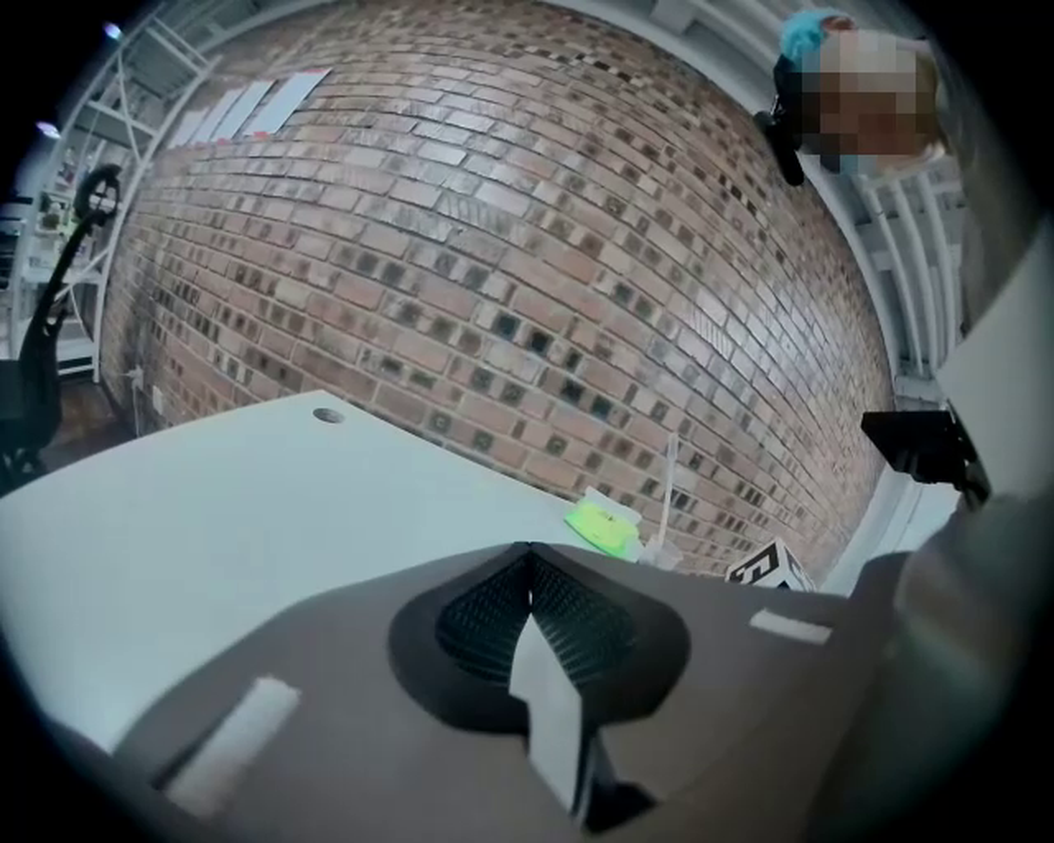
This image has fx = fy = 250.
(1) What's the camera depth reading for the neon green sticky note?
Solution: About 42.1 centimetres.
